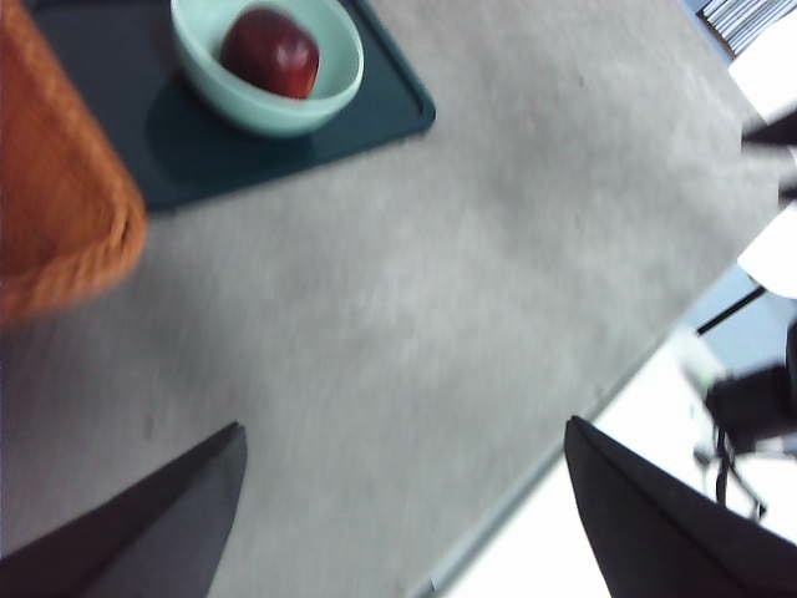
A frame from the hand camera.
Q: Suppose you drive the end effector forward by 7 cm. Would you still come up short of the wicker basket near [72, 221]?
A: yes
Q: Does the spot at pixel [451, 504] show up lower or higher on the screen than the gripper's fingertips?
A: In the picture, the spot at pixel [451, 504] appears lower than the gripper's fingertips.
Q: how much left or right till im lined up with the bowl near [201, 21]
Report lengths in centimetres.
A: My estimate is 13.4 cm to the left.
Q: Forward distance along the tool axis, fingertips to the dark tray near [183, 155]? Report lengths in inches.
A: 10.1 in forward.
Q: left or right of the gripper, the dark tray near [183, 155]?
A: I'm going with left.
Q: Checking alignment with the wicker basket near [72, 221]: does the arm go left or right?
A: Left, as far as I can tell.
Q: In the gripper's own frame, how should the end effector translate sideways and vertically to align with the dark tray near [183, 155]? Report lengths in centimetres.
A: Go 14.0 cm to the left and 3.2 cm up.
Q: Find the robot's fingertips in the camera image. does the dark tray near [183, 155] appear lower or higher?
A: In the camera image, the dark tray near [183, 155] appears higher than the robot's fingertips.
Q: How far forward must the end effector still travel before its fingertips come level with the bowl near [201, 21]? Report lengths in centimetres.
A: About 30.1 cm.
